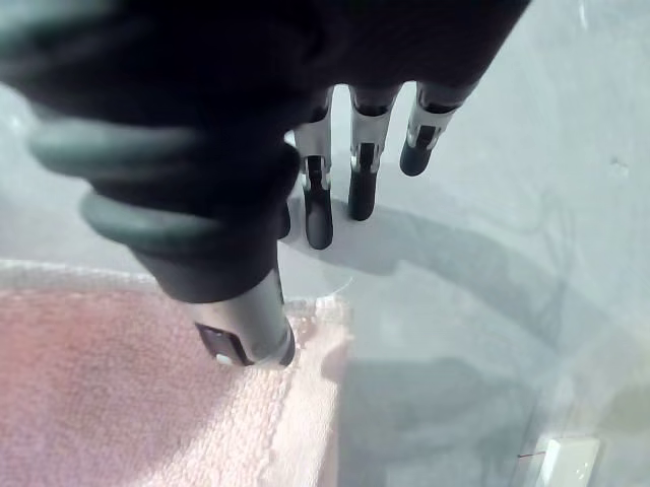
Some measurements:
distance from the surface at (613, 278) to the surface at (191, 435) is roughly 33.5 centimeters
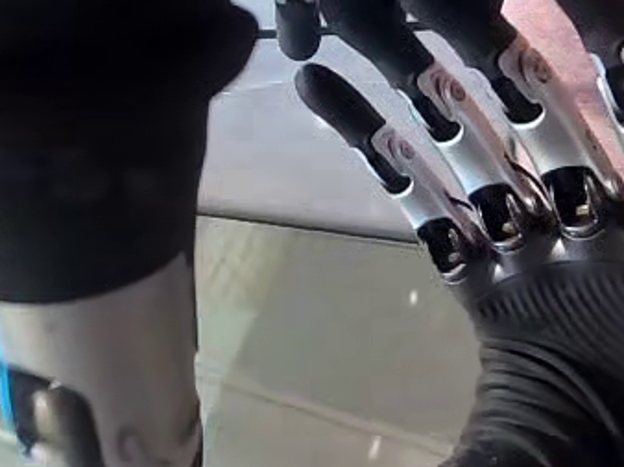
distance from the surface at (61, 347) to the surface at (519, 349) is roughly 16.0 centimeters
